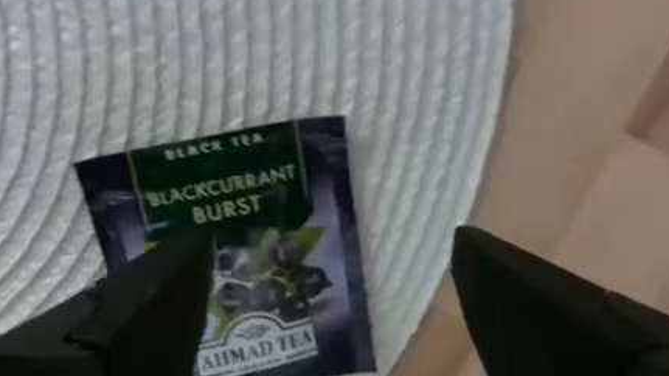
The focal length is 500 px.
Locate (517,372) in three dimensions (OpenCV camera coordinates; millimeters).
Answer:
(29, 29, 83)

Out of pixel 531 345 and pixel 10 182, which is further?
pixel 10 182

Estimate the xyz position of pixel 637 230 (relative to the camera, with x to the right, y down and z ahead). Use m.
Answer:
(0.095, 0.013, 0.165)

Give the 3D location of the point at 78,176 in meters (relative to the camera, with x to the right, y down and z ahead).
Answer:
(-0.061, -0.003, 0.115)

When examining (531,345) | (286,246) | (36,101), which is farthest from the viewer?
(286,246)

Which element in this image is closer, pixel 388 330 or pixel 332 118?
pixel 332 118

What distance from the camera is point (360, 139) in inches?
5.28

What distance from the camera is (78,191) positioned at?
119 millimetres

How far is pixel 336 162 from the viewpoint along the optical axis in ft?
0.431

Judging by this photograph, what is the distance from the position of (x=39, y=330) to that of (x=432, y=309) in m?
0.116

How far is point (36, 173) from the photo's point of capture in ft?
0.380

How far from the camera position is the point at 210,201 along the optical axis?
0.408ft

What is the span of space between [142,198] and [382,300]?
73 millimetres

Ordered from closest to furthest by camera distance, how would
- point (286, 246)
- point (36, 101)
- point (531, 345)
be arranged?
point (531, 345) → point (36, 101) → point (286, 246)

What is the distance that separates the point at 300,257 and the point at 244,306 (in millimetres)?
20

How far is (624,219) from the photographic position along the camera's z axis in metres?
0.163

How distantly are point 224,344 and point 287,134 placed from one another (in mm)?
60

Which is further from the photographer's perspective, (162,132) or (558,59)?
(558,59)

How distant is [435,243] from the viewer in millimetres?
147

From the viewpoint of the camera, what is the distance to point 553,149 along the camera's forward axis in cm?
15.0

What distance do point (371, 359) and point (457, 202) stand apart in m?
0.052

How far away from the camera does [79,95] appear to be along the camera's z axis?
0.113 m

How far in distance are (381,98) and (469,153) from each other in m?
0.030
